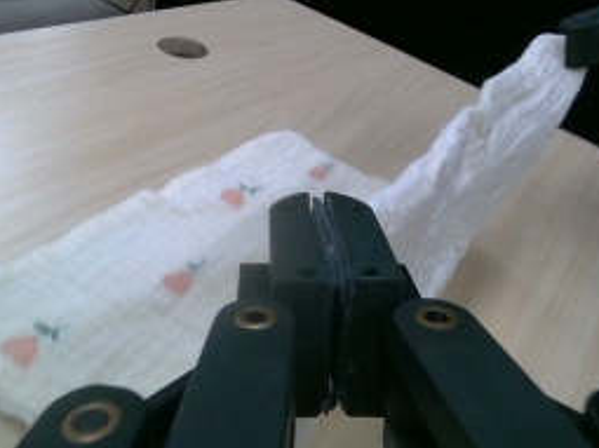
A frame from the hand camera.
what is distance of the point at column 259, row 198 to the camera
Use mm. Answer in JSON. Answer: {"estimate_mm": 338}
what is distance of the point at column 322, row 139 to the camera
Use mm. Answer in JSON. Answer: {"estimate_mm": 417}
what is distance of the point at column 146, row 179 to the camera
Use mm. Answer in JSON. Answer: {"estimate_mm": 324}
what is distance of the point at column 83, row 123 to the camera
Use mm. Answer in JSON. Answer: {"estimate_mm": 351}
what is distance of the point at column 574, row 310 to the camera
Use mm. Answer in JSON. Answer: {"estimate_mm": 334}
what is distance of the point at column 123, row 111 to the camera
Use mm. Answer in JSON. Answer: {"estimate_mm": 375}
